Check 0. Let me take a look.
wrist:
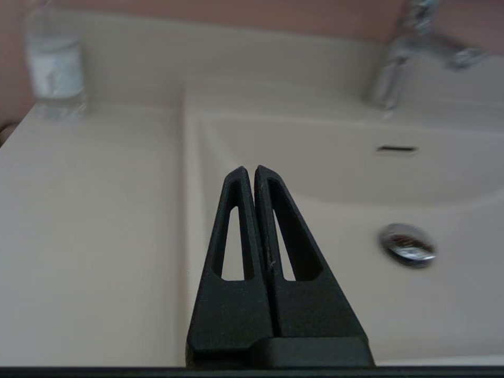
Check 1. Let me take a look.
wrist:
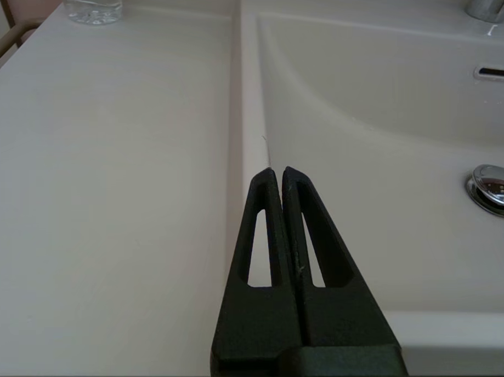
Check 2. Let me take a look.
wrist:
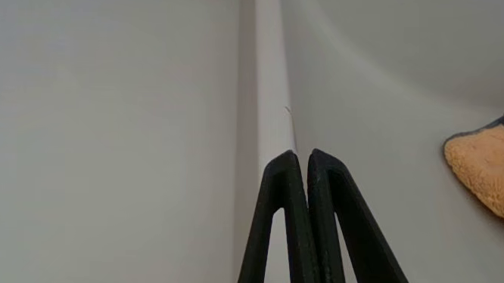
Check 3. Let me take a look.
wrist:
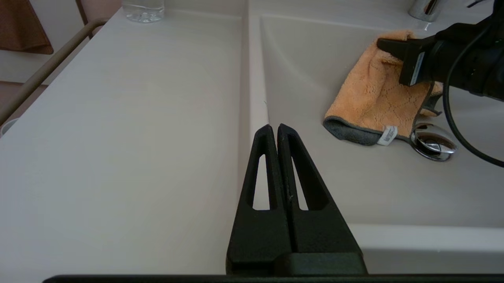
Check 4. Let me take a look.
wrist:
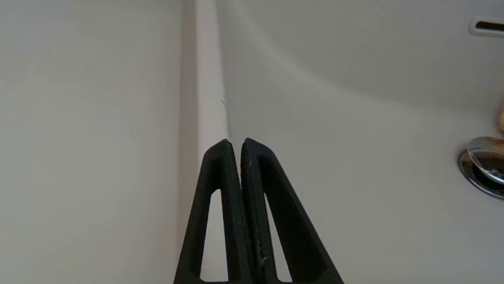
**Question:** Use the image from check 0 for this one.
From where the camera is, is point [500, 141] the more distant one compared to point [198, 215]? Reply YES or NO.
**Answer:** YES.

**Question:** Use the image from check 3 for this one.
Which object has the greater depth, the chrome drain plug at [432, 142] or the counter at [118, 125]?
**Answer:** The chrome drain plug.

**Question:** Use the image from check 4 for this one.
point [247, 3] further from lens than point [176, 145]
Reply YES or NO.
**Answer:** YES.

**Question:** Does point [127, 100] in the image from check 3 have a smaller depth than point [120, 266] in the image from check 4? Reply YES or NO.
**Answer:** NO.

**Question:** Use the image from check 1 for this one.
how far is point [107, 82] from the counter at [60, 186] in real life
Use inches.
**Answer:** About 5.5 in.

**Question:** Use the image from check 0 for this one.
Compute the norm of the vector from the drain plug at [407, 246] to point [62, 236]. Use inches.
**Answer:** About 16.4 in.

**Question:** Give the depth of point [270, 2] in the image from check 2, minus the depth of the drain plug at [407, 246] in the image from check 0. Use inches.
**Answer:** -7.1 in.

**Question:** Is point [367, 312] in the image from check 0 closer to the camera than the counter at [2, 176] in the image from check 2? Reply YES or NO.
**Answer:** NO.

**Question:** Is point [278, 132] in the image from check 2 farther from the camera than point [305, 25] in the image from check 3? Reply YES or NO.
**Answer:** NO.

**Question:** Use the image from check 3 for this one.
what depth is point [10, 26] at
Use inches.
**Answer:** About 18.6 in.

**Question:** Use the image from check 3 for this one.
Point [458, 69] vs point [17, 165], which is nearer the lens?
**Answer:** Point [17, 165].

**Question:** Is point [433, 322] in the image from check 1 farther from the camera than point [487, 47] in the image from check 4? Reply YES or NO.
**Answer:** NO.

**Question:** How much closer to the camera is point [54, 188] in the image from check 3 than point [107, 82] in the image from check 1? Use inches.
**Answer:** 5.3 in.

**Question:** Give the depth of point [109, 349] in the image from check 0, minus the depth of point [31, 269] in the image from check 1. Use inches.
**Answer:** 1.4 in.

